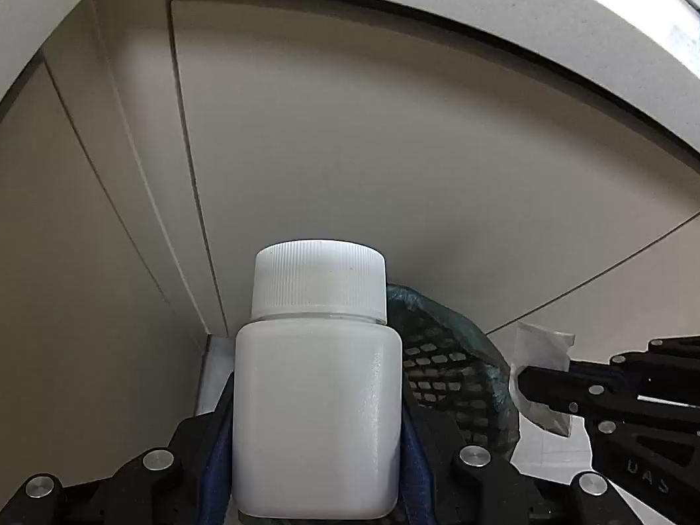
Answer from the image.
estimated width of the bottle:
39 millimetres
